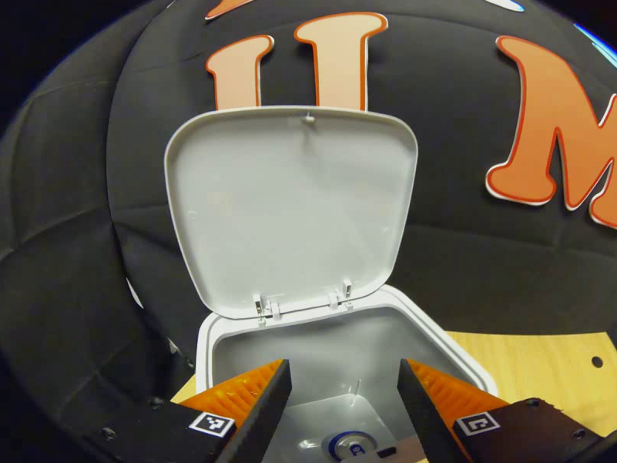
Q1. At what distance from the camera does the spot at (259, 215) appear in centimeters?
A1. approximately 22.1 cm

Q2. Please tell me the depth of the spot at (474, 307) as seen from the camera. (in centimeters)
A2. approximately 43.9 cm

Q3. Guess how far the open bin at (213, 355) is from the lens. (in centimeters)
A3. approximately 21.4 cm

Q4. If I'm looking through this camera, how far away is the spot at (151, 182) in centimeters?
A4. approximately 52.1 cm

